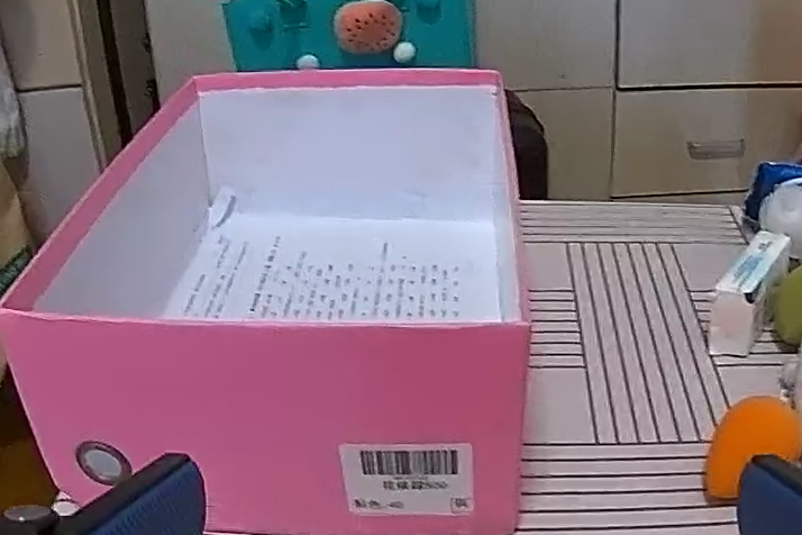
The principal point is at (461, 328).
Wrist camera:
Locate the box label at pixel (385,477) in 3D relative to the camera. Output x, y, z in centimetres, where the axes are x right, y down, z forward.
(-2.9, 8.2, 31.8)
